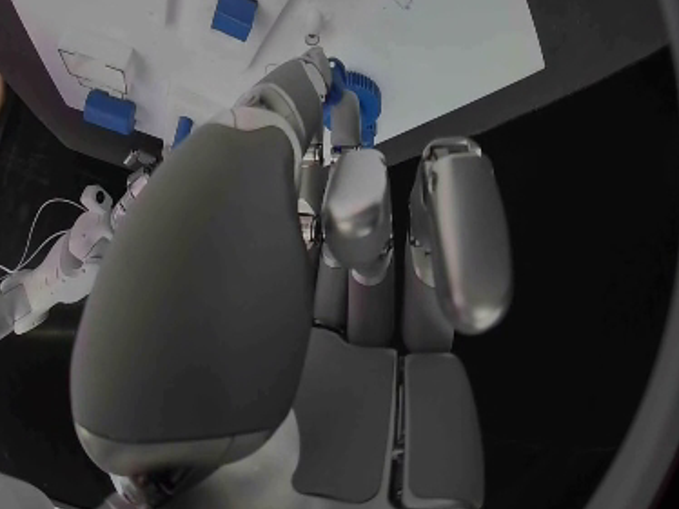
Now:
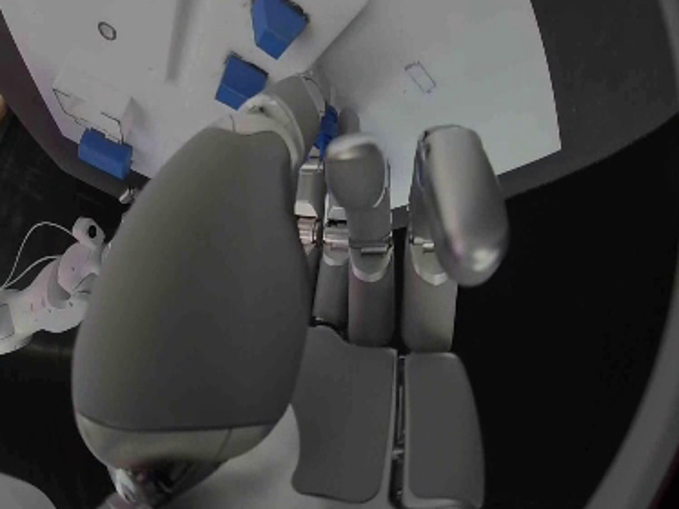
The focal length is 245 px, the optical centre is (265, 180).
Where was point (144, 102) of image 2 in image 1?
[145, 51]
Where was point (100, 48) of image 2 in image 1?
[104, 0]
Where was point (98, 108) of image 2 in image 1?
[103, 61]
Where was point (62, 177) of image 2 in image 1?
[66, 159]
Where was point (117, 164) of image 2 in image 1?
[121, 121]
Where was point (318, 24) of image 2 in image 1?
out of view
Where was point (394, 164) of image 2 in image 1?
[384, 87]
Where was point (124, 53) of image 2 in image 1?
[126, 2]
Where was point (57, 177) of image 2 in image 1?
[61, 159]
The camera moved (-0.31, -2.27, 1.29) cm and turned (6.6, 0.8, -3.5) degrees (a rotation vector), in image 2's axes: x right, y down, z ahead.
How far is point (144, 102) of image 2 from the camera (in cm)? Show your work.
In image 1: (145, 51)
Lens distortion: too large to triangulate
Depth by eye ≈ 18.1 cm
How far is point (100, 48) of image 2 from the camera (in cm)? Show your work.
In image 1: (104, 0)
Lens distortion: too large to triangulate
Depth by eye ≈ 12.5 cm
